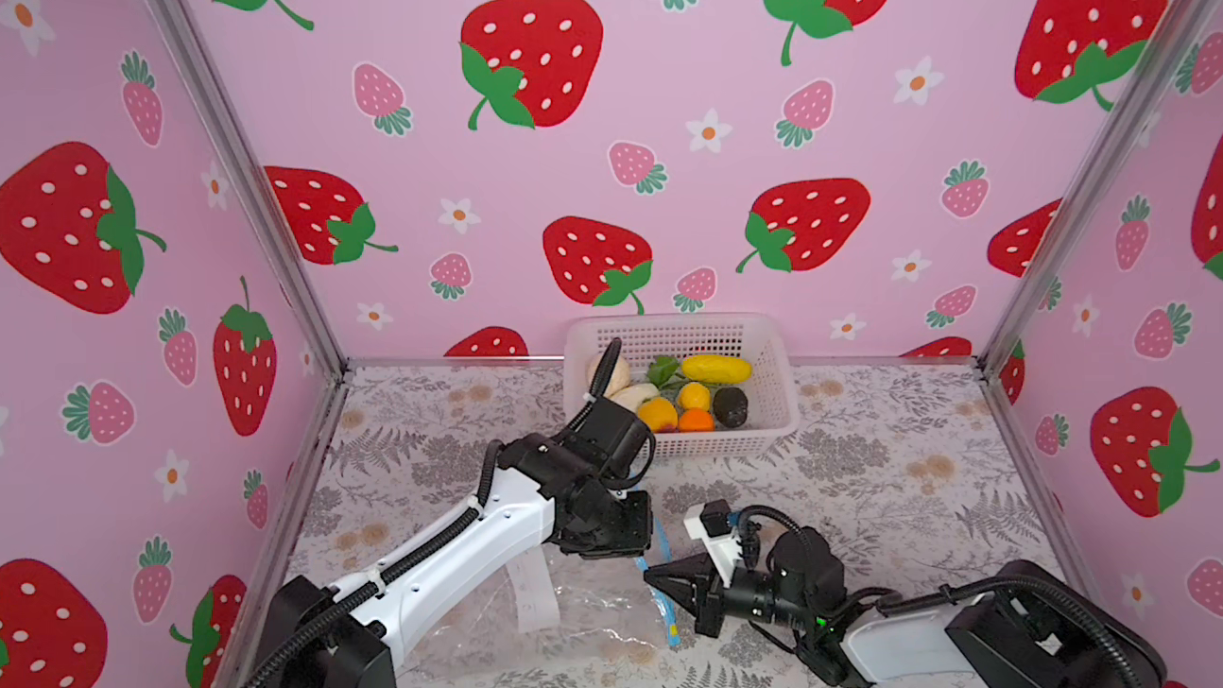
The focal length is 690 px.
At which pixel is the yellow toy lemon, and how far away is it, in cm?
(694, 397), 113.3 cm
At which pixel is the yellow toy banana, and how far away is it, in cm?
(708, 369), 116.8 cm
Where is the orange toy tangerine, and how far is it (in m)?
(694, 419), 1.110 m
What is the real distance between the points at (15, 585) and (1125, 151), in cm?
137.5
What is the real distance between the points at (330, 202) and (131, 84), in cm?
28.3
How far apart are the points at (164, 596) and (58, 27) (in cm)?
60.8
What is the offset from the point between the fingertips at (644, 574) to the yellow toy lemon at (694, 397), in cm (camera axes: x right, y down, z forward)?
8.9, -22.7, 30.0
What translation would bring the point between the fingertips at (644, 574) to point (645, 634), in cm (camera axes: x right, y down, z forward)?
0.2, 7.5, 0.7
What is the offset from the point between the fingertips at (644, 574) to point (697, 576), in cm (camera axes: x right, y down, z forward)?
5.9, -0.8, -5.3
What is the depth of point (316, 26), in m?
0.852
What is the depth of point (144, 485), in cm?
81.7
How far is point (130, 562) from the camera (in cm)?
77.4
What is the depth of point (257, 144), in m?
0.959
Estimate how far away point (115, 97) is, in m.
0.755
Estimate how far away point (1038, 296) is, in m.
1.141
